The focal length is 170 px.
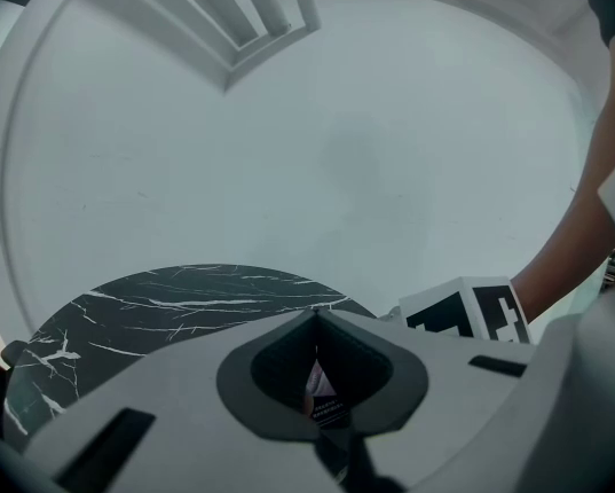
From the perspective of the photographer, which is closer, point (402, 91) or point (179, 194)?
point (402, 91)

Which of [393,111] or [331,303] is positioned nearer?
[331,303]

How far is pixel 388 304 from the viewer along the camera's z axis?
0.745 m

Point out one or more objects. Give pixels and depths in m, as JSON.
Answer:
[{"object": "round marble worktop", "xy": [167, 305], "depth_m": 0.353}]

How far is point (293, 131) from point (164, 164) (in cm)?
62.1

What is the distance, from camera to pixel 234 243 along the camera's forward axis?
0.907 meters

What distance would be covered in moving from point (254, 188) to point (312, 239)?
38.3cm

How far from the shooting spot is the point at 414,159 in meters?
0.594

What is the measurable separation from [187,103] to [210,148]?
10.72 inches

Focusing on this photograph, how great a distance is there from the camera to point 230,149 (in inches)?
31.89

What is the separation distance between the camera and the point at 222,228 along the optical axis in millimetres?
909

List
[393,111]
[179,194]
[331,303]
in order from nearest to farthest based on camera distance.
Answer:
[331,303], [393,111], [179,194]

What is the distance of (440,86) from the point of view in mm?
464

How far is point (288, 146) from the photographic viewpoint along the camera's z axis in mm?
730

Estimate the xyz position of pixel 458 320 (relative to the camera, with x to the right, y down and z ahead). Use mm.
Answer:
(81, 43, 73)

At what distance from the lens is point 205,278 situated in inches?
20.19

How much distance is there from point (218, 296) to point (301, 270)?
444 millimetres

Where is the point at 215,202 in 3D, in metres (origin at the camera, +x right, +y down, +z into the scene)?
(-0.514, -0.237, 0.887)
